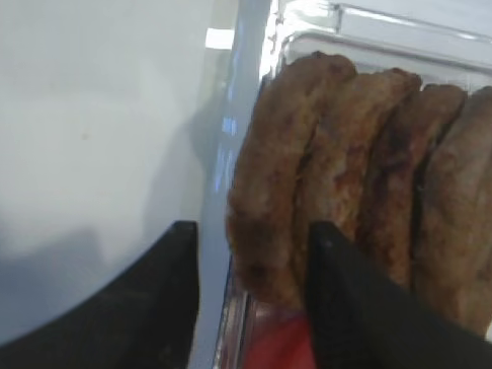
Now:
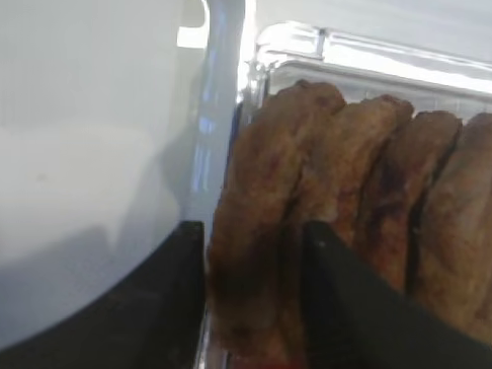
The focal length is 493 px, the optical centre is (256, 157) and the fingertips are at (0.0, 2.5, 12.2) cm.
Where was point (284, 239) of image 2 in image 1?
[298, 191]
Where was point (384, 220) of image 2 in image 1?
[390, 178]
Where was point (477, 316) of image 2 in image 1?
[479, 277]
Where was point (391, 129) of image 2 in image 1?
[399, 98]
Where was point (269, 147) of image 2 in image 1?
[285, 105]
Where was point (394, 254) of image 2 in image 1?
[399, 209]
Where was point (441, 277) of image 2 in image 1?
[443, 229]
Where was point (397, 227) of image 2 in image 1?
[402, 184]
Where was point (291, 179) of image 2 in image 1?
[304, 136]
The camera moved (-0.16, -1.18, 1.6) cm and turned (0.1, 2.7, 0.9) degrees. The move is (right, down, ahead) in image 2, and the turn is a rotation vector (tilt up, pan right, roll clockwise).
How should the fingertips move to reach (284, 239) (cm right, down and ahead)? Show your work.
Match in image 1: (298, 191)
Lens distortion: small
With the camera's turn undone = (298, 191) rotated by (-0.1, -2.7, -0.9) degrees = (275, 191)
Disparity in y = 191 - 239 = -48 px
Pixels from centre = 191 - 157 = 34 px
Depth = (focal length * move down - pixels from centre * move ahead) / disparity = (493 * (-1.18) - 34 * 1.6) / (-48) = (-581.74 - 54.4) / (-48) = -636.14 / (-48) = 13.3 cm
Right of the camera = (x - centre x) * depth / focal length = (284 - 256) * 13.3 / 493 = 0.8 cm
Down from the camera = (y - centre y) * depth / focal length = (239 - 157) * 13.3 / 493 = 2.2 cm
Offset = (right, down, depth) - fingertips = (0.8, 2.2, 13.3) - (0.0, 2.5, 12.2) = (0.8, -0.3, 1.1) cm
Would closing now pinch that exact spot? maybe
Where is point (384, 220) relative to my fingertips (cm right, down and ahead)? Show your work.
Match in image 1: (390, 178)
Lens distortion: small
With the camera's turn undone = (390, 178) rotated by (-0.1, -2.7, -0.9) degrees = (366, 177)
Disparity in y = 177 - 220 = -43 px
Pixels from centre = 177 - 157 = 20 px
Depth = (focal length * move down - pixels from centre * move ahead) / disparity = (493 * (-1.18) - 20 * 1.6) / (-43) = (-581.74 - 32) / (-43) = -613.74 / (-43) = 14.3 cm
Right of the camera = (x - centre x) * depth / focal length = (384 - 256) * 14.3 / 493 = 3.7 cm
Down from the camera = (y - centre y) * depth / focal length = (220 - 157) * 14.3 / 493 = 1.8 cm
Offset = (right, down, depth) - fingertips = (3.7, 1.8, 14.3) - (0.0, 2.5, 12.2) = (3.7, -0.7, 2.1) cm
Would closing now pinch that exact spot? no
